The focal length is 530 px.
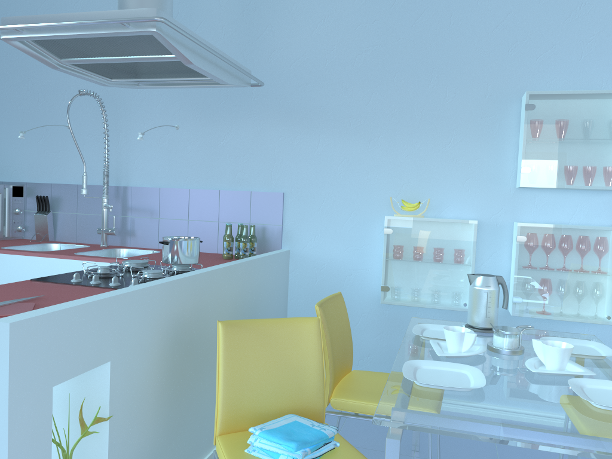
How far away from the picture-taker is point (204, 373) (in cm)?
202

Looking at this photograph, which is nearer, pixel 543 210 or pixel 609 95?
pixel 609 95

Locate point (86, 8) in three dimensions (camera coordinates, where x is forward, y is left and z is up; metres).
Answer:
(3.30, 1.37, 1.38)

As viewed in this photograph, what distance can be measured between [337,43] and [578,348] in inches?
75.5

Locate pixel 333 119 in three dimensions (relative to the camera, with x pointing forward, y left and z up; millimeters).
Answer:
(2905, -152, 604)

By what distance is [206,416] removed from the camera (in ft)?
6.76

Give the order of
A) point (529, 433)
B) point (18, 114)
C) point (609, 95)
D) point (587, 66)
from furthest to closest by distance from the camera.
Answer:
point (18, 114), point (587, 66), point (609, 95), point (529, 433)

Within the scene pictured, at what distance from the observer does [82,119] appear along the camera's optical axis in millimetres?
3336

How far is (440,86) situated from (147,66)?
59.0 inches

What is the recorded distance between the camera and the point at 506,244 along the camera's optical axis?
2694 mm

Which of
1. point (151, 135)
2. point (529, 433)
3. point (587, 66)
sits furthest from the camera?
point (151, 135)

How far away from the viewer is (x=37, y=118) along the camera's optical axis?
3426 millimetres

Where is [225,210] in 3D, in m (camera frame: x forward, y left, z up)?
(3.08, 0.47, 0.11)

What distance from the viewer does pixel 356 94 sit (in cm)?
287

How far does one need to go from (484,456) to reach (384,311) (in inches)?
33.9

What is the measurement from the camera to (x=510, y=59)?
265 centimetres

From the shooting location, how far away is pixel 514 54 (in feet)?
8.68

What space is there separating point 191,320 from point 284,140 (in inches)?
55.1

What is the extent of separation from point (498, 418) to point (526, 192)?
1680 millimetres

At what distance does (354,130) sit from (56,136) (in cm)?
193

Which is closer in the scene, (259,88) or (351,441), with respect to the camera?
(351,441)

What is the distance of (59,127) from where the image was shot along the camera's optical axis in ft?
11.1

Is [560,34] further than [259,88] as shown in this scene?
No
